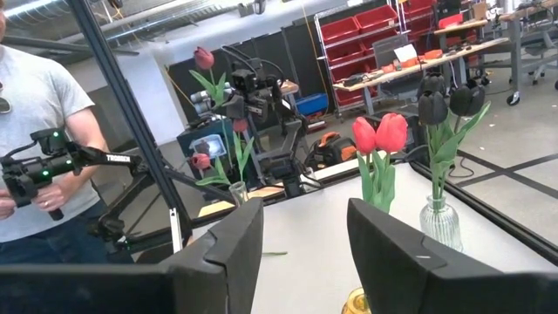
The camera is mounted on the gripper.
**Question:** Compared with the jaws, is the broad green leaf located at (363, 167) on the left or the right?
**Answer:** right

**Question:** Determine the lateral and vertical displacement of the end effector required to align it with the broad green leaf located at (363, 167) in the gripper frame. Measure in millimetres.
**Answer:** right: 95 millimetres and down: 81 millimetres

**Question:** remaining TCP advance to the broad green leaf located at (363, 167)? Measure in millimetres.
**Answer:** 240 millimetres

